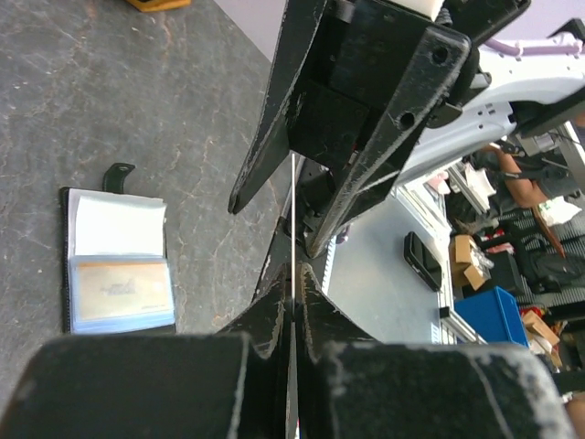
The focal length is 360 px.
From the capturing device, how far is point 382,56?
18.6 cm

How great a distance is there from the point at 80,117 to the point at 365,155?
35.7cm

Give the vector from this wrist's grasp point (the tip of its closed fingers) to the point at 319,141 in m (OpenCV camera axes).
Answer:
(0.016, -0.070, 0.078)

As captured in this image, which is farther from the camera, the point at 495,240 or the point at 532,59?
the point at 495,240

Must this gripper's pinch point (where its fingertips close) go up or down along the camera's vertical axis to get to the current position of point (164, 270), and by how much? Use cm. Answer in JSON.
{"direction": "down", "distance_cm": 3.4}

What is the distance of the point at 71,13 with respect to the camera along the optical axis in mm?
434

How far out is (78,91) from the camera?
1.319 feet

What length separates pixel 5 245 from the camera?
30.3cm

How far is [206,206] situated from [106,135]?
0.142m

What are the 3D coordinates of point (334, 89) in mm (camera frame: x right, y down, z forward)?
(21, -75, 205)

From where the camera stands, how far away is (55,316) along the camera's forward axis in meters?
0.309

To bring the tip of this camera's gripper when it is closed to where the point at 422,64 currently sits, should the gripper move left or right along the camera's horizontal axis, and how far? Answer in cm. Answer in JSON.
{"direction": "right", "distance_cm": 6.1}

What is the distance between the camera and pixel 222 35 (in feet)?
2.120

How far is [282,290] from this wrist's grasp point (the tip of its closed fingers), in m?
0.043

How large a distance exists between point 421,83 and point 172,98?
1.384 feet

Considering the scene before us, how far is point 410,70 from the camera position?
169mm

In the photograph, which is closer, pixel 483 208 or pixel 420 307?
pixel 420 307

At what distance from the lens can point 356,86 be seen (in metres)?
0.198

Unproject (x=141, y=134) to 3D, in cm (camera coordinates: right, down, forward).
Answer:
(-19.5, -10.6, 44.3)

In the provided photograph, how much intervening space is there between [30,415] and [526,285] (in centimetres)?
398.1

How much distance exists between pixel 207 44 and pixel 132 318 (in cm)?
47.3

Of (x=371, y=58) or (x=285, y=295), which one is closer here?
(x=285, y=295)

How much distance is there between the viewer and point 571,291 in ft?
10.200

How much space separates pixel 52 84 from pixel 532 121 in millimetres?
576

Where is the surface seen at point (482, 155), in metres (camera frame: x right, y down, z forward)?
(0.733, -0.261, 1.415)

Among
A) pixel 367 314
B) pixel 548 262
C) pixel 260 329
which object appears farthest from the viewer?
pixel 548 262

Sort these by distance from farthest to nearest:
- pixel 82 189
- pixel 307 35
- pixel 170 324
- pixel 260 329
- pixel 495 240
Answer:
1. pixel 495 240
2. pixel 170 324
3. pixel 82 189
4. pixel 307 35
5. pixel 260 329
